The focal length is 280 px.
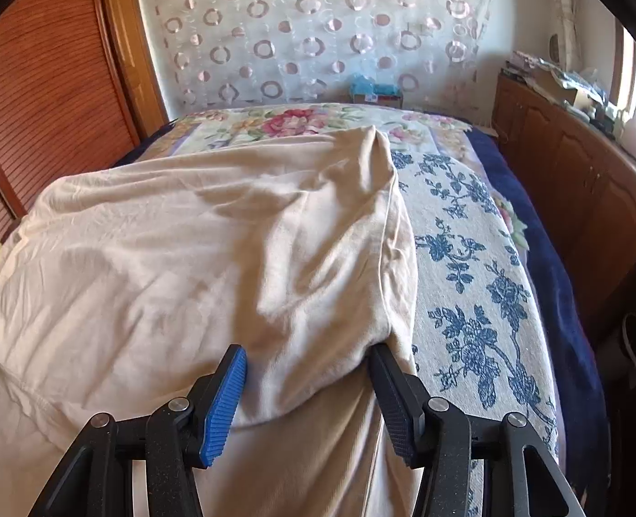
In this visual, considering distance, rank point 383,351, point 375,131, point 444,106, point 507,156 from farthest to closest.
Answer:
1. point 444,106
2. point 507,156
3. point 375,131
4. point 383,351

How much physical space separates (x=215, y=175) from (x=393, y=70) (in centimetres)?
180.1

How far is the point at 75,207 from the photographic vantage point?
240 mm

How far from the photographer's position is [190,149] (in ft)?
3.006

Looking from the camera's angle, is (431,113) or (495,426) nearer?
(495,426)

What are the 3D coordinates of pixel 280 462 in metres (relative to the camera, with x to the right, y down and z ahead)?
(-0.014, 0.081, 0.089)

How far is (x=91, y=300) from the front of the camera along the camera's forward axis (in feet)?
0.499

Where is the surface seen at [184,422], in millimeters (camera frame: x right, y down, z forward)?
(-39, 47, 65)

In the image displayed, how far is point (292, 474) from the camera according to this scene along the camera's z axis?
85mm

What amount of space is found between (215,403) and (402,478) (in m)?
0.081

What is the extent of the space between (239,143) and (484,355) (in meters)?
0.995

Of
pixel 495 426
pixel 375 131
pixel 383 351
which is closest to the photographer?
pixel 495 426

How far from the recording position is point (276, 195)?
7.20 inches

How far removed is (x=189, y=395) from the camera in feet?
0.253

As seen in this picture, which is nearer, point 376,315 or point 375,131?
point 376,315

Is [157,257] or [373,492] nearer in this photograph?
[373,492]

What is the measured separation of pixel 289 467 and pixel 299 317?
0.065 metres

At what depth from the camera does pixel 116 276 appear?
6.52 inches

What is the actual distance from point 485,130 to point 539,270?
154.8 centimetres

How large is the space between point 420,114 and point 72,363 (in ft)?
4.490

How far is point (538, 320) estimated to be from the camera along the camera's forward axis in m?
0.128

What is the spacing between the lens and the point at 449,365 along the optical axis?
0.119m

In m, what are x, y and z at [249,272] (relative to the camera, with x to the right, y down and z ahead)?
(-0.037, 0.008, 0.148)
